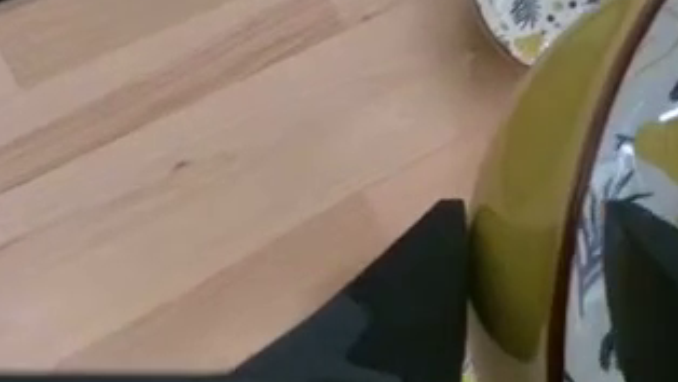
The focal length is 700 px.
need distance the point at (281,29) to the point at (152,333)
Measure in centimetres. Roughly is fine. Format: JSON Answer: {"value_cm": 19}
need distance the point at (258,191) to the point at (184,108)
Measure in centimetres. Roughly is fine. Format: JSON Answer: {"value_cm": 6}
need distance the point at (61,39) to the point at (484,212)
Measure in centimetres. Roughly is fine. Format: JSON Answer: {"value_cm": 37}
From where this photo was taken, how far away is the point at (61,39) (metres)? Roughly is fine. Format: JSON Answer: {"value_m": 0.42}
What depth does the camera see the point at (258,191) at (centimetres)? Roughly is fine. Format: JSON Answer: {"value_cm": 43}
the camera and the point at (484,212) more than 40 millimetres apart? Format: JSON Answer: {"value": true}
